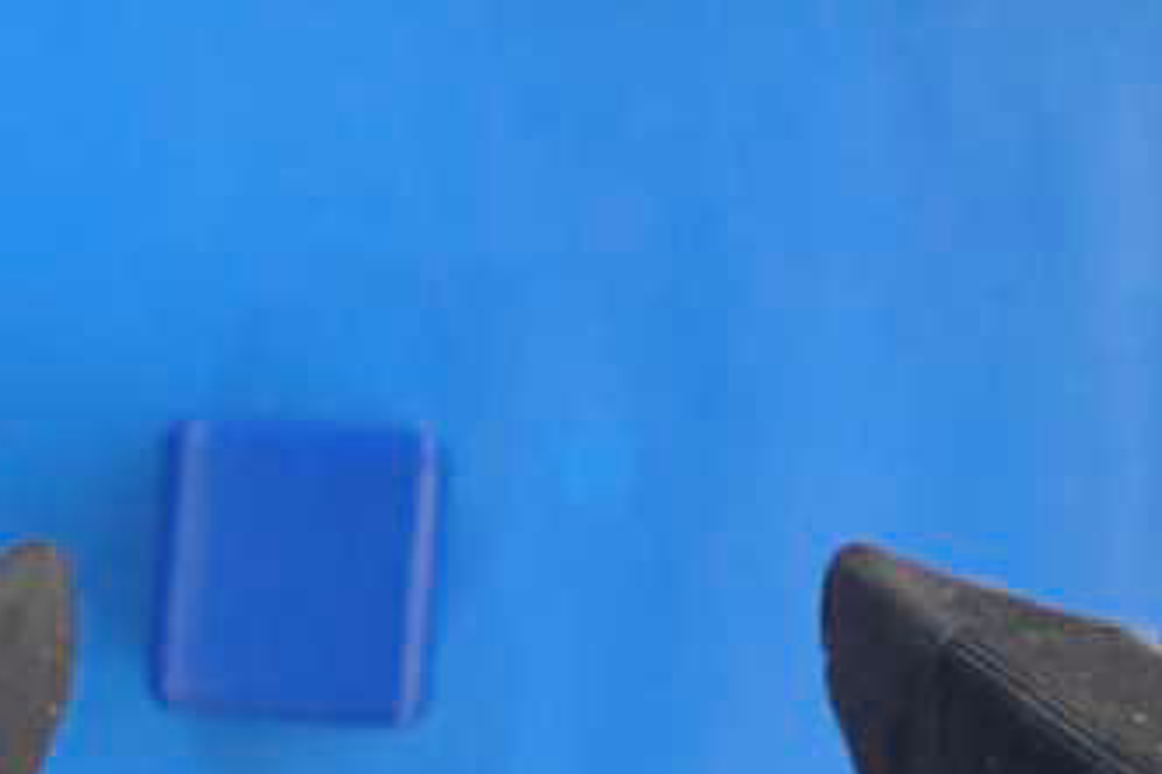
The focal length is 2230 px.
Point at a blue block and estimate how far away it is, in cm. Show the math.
Location: (302, 569)
Edge pixels: (287, 720), (308, 423)
Size in pixels = √((308 − 287)² + (720 − 423)²) = 298 px
True size ≈ 4.0 cm
Depth = focal length × true size ÷ size in pixels = 2230 × 4.0 ÷ 298 = 29.9 cm
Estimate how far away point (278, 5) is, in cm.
33.6
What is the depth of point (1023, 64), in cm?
34.1
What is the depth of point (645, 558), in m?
0.342
